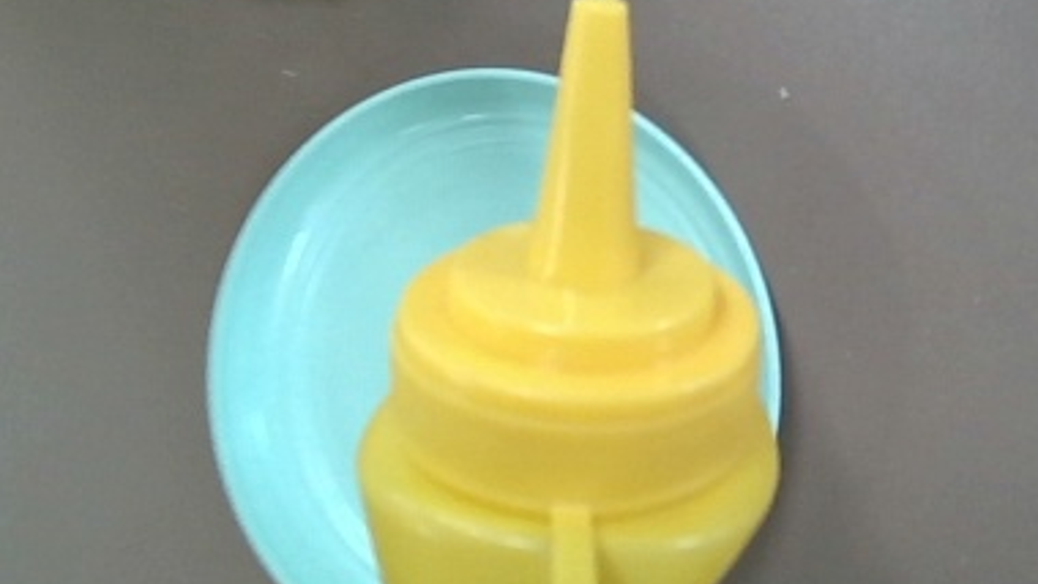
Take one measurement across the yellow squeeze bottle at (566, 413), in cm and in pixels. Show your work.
Real size ≈ 4.0 cm
Endpoints: (360, 442), (758, 388)
Size in pixels = √((758 - 360)² + (442 - 388)²) = 402 px
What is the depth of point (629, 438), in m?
0.096
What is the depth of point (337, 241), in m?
0.376
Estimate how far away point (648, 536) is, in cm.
10.1
